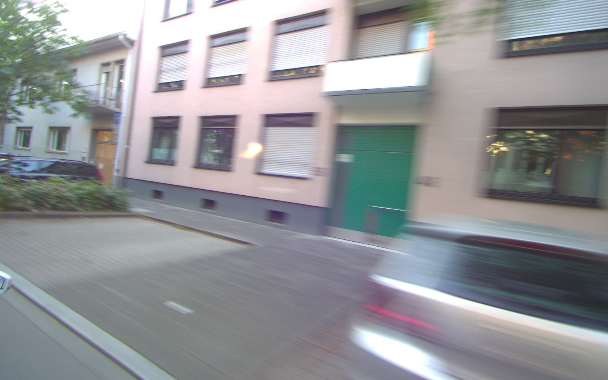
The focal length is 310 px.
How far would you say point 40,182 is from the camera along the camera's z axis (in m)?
8.76

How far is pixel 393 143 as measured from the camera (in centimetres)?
841

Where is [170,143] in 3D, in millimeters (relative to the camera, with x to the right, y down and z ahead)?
(-5735, -2235, 13246)

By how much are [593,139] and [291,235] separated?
723 centimetres

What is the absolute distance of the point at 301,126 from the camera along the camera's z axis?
9.78m

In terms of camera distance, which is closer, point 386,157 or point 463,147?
point 463,147

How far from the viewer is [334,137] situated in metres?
9.19

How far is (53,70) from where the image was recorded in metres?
7.64

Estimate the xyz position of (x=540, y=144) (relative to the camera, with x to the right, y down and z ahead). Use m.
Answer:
(7.22, -1.61, 9.61)

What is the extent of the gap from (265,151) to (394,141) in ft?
14.0

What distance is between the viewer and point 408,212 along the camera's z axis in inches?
321

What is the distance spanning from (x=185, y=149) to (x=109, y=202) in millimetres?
3604

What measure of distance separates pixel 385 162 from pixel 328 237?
2.62 meters

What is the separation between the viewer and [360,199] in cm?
885

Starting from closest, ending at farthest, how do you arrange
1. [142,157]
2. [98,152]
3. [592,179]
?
[592,179], [142,157], [98,152]

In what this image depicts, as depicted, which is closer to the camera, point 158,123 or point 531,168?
point 531,168

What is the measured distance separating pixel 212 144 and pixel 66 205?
18.9 feet

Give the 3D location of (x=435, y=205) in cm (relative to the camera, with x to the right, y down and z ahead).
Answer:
(312, 17, 751)

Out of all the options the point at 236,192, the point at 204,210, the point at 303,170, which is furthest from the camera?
the point at 204,210

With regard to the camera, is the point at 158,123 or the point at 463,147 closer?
the point at 463,147

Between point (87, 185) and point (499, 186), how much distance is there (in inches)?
480

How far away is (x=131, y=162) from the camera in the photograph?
14.4 metres

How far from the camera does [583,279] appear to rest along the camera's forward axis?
1.65 meters
